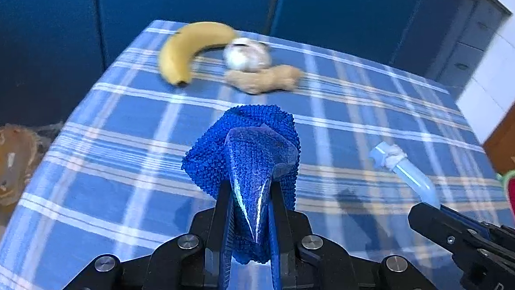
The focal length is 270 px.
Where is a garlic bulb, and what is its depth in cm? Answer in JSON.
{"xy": [248, 54], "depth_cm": 31.4}
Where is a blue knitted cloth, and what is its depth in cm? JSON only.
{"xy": [246, 151], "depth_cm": 11.7}
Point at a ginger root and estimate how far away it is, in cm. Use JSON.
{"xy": [263, 78], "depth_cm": 30.2}
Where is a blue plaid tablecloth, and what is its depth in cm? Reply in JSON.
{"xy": [126, 169], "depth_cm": 20.4}
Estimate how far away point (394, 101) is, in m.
0.352
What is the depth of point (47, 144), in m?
0.563
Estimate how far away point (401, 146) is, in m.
0.286
